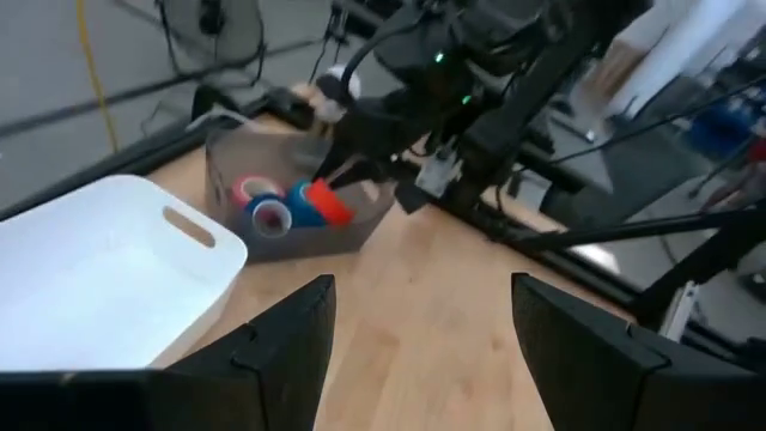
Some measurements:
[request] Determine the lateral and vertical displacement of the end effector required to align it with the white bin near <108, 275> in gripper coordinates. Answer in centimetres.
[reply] It's 25.7 cm left and 10.8 cm down.
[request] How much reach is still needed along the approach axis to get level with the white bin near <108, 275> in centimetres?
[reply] About 20.5 cm, forward only.
